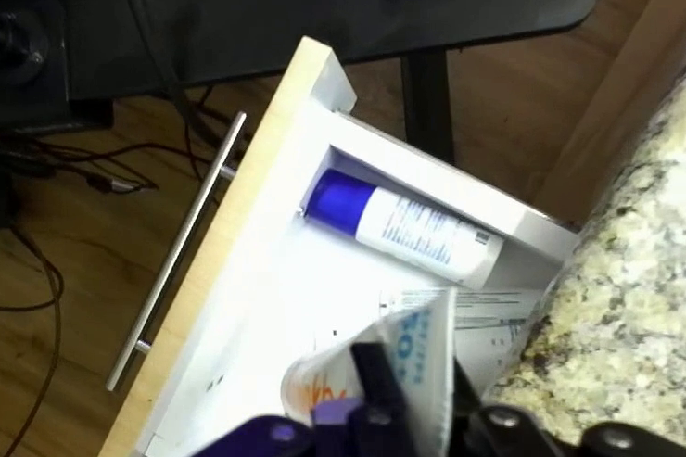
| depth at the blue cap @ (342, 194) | 42.4 centimetres. |
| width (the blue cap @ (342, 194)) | 3.4 centimetres. |
